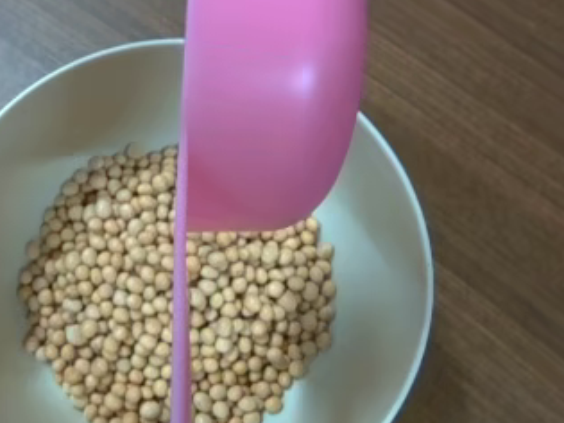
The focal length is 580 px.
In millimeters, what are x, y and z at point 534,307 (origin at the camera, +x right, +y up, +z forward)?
(123, -48, 310)

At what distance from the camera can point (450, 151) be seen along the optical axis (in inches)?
13.16

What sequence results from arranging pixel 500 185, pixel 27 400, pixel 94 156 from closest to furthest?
pixel 27 400, pixel 94 156, pixel 500 185

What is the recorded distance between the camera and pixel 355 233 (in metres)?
0.236

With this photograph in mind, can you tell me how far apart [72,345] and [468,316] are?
194 millimetres

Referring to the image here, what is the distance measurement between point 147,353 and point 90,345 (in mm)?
25

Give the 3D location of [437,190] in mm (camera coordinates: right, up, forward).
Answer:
(80, 10, 325)

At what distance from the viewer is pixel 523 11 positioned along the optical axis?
37.1 cm

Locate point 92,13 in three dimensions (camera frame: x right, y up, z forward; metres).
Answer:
(-0.113, 0.118, 0.338)

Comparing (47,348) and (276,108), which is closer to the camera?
(276,108)

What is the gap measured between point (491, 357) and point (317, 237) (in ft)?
0.373

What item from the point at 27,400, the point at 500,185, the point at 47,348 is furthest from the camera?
the point at 500,185

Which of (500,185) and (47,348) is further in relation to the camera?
(500,185)

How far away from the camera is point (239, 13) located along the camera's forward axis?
108 millimetres

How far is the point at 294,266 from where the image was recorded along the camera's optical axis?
24.6cm

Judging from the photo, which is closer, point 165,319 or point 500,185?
point 165,319

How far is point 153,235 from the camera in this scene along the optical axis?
0.754 feet

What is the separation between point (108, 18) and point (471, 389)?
0.922 feet

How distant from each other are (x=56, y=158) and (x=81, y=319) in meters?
0.067

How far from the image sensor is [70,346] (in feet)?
0.715

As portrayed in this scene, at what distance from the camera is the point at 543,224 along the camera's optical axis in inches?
12.85

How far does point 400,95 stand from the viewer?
342 millimetres
